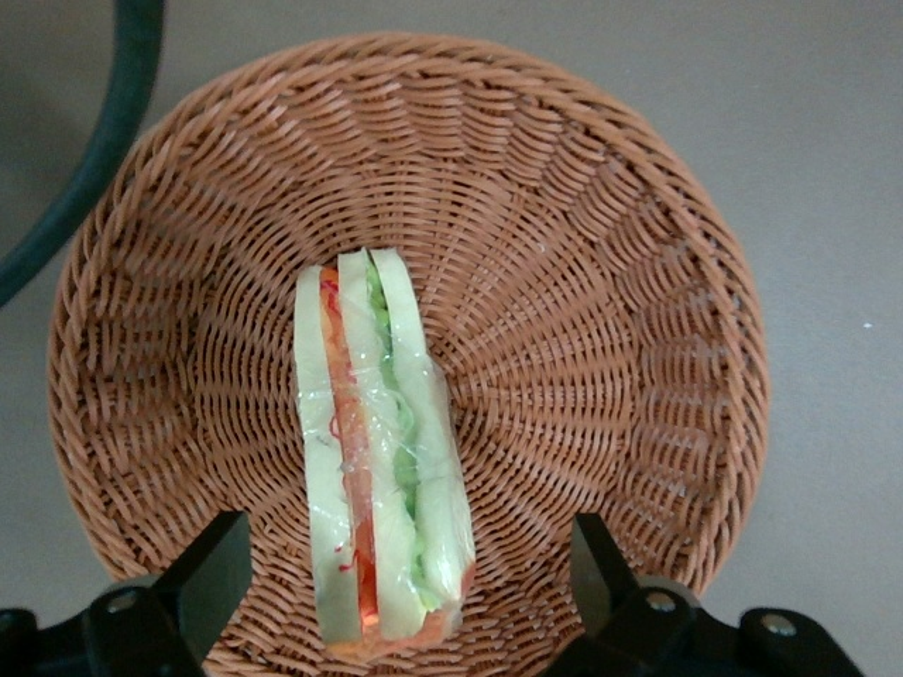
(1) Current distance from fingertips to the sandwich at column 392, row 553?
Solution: My estimate: 11 mm.
